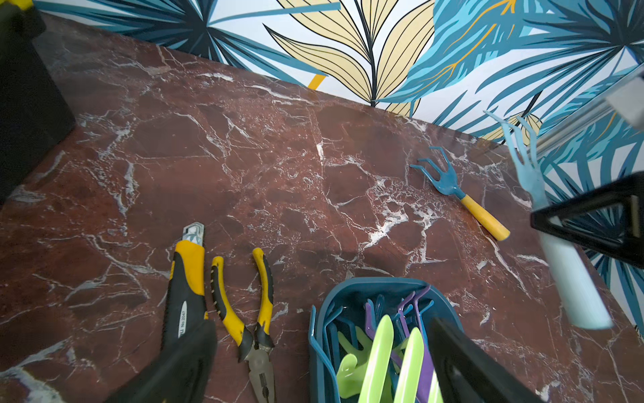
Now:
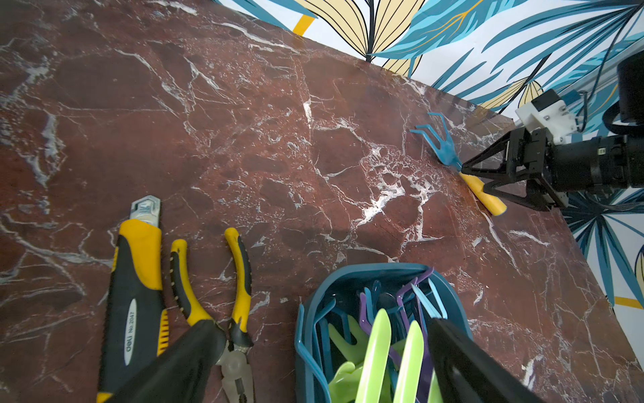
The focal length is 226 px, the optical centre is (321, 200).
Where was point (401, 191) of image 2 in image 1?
[405, 218]
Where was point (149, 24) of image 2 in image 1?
[198, 92]
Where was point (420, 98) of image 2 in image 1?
[421, 134]
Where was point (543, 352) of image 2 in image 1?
[560, 379]
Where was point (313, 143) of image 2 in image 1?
[325, 177]
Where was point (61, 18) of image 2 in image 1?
[139, 93]
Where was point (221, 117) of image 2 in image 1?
[250, 159]
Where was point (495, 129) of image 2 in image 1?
[498, 158]
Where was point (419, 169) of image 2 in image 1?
[421, 197]
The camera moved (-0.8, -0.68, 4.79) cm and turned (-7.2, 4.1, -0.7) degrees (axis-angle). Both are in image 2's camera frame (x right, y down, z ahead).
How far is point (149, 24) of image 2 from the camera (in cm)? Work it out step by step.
In image 1: (198, 92)
Lens distortion: small, but non-square pixels can throw off triangulation
Estimated depth ≈ 28.0 cm
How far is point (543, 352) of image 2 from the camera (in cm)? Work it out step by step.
In image 1: (560, 379)
Lens distortion: small, but non-square pixels can throw off triangulation
Estimated depth ≈ 33.6 cm
